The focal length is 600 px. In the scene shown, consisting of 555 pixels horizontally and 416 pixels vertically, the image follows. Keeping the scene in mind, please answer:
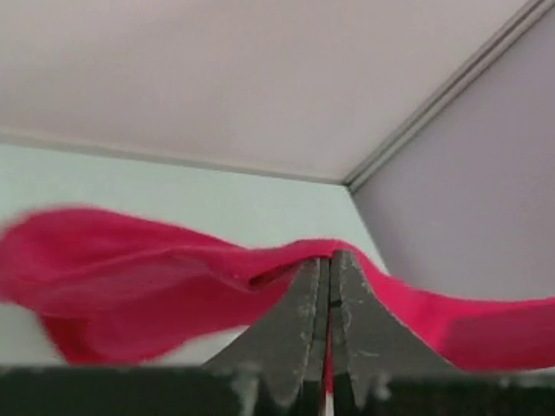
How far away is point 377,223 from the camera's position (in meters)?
1.209

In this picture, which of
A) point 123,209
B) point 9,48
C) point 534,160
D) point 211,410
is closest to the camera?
point 211,410

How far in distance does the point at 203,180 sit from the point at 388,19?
0.379 meters

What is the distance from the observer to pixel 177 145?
37.23 inches

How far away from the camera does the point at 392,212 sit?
1184 millimetres

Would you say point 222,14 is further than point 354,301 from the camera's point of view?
Yes

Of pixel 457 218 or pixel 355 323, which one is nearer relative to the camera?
pixel 355 323

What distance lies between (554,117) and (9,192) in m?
0.808

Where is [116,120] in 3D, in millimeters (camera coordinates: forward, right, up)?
(853, -222, 122)

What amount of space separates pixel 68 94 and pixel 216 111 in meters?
0.215

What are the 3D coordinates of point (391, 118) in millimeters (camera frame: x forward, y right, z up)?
(1104, 213, 167)

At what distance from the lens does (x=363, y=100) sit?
1.026m

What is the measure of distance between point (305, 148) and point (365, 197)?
22.1 centimetres

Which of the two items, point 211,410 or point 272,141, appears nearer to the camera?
point 211,410

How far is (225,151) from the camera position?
1.001m

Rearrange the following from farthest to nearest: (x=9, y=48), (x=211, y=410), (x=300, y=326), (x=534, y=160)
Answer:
(x=534, y=160), (x=9, y=48), (x=300, y=326), (x=211, y=410)

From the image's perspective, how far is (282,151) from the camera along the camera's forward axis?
1.062 meters

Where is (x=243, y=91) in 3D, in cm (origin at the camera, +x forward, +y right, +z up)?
(89.7, -4.9, 17.4)

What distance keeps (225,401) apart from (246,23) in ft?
2.614

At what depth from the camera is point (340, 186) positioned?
1198mm

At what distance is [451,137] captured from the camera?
1.090 m

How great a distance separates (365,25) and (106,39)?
366mm

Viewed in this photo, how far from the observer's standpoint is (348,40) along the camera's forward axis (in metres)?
0.885
